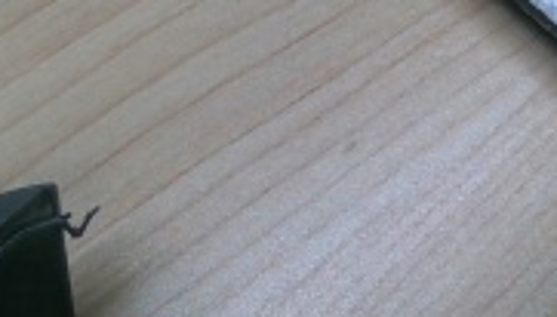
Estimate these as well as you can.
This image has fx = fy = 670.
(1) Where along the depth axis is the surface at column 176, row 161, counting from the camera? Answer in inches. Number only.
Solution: 4.2
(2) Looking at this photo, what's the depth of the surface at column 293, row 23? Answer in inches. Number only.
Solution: 4.7
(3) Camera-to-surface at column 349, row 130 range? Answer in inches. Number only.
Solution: 4.3
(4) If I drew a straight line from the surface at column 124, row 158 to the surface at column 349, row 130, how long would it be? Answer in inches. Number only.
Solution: 1.4
